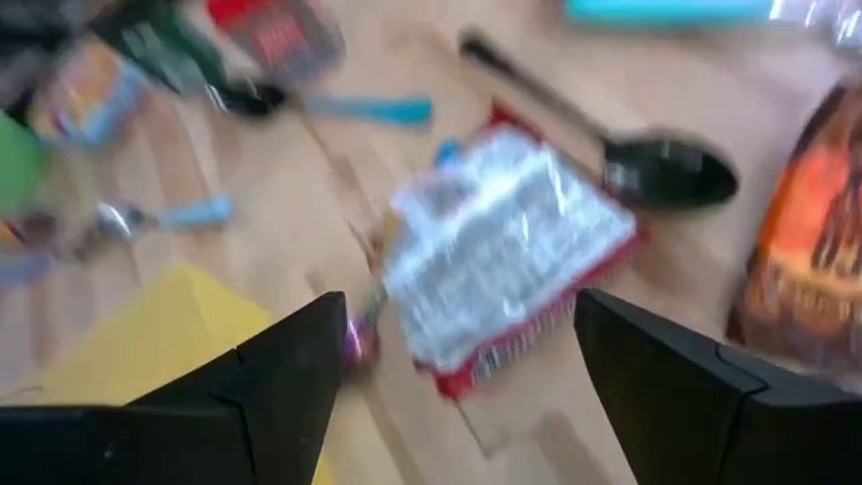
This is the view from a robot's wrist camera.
> Assuming the lens faces north, is the silver-and-red snack packet at (512,249) east or west of the orange-brown packet at (808,243)?
west
> A curtain drawn across the picture starting from the right side would cover which first, the orange-brown packet at (808,243) or the silver-and-red snack packet at (512,249)?
the orange-brown packet
